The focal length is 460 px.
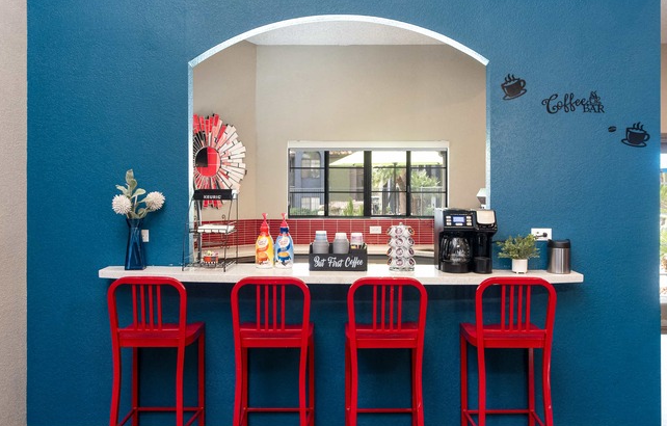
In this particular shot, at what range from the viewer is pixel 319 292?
271 centimetres

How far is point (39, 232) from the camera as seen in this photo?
272 cm

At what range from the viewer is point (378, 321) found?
270cm

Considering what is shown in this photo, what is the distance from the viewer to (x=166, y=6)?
2699 mm

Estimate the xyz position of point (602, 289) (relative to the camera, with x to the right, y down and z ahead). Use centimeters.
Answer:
(157, 45, 267)

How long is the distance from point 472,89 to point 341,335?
381 centimetres

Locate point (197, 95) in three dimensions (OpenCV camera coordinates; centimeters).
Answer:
(-142, -124, 478)

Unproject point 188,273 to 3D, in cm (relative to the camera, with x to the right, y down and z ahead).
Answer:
(-78, 33, 245)

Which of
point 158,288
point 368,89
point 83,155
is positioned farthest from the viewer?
point 368,89

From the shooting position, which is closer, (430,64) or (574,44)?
(574,44)

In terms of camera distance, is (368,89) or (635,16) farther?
(368,89)

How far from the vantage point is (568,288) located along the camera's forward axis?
2683mm

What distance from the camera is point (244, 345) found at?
224 cm

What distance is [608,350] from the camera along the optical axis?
8.77ft

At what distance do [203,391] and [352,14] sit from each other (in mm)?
2373

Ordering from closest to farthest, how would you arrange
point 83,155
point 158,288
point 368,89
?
point 158,288
point 83,155
point 368,89

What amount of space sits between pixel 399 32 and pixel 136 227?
3649mm

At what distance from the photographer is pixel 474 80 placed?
17.8 feet

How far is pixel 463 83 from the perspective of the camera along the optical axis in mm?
5410

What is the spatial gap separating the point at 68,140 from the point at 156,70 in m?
0.67

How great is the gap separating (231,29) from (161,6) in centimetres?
44

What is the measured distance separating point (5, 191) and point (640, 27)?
3739 mm
